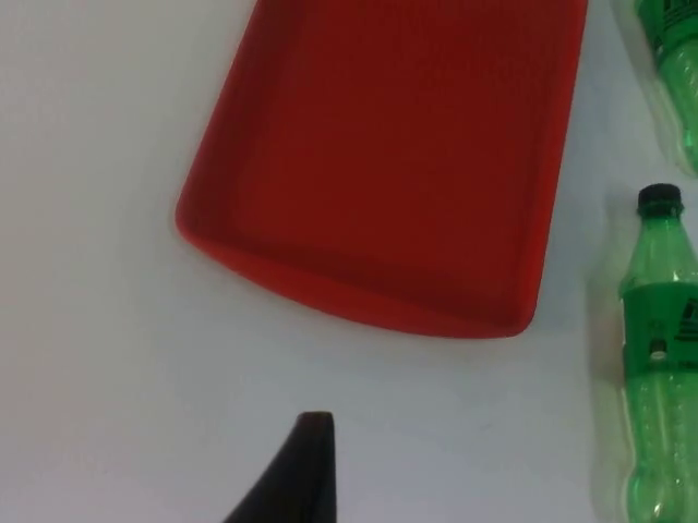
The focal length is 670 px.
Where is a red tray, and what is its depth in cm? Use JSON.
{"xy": [374, 174], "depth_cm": 49.5}
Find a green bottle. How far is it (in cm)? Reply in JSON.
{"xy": [670, 21], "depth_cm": 53.7}
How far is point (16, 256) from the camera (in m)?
0.44
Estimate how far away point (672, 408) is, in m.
0.43
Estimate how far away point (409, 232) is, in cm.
48.3
